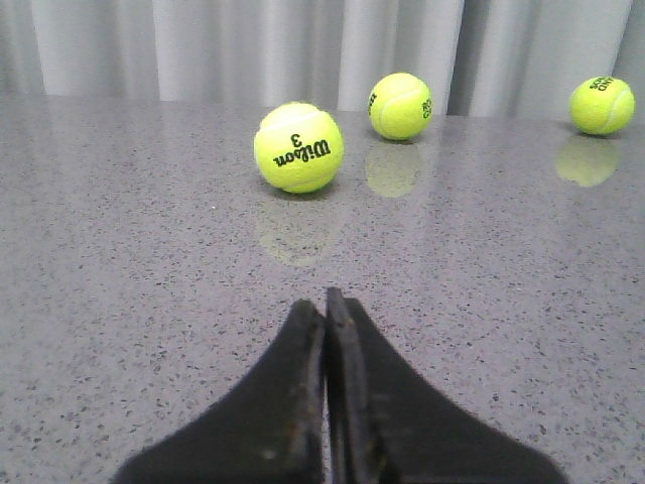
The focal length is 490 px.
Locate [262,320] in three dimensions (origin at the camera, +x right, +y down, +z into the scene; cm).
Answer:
(-3.1, 5.0, 24.8)

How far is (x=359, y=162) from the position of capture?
0.474 m

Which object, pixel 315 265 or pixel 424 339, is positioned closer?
pixel 424 339

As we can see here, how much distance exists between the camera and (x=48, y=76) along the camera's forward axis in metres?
0.661

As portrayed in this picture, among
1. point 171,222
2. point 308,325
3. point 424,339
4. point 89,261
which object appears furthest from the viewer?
point 171,222

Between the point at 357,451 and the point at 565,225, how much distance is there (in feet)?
1.098

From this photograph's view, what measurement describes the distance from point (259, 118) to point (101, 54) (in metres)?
0.236

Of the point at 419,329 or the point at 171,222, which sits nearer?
the point at 419,329

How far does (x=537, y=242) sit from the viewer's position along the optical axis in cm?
33.4

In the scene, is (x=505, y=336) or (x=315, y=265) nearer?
(x=505, y=336)

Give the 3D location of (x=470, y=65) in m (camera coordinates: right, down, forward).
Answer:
(0.192, -0.203, 0.652)

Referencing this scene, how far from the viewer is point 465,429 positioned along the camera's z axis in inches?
2.58

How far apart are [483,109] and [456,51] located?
83 millimetres

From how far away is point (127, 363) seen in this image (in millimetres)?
218

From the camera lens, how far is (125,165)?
0.447 meters

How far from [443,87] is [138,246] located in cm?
46.7

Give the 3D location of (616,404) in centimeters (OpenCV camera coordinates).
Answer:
(12.0, 7.6, 20.4)

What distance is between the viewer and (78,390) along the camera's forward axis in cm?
20.3

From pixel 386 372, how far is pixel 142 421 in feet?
0.472

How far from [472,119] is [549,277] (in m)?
0.398

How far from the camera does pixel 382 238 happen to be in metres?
0.332

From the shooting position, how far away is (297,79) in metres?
0.661

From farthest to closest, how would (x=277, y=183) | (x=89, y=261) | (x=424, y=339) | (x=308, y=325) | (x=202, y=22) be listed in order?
(x=202, y=22) > (x=277, y=183) > (x=89, y=261) > (x=424, y=339) > (x=308, y=325)
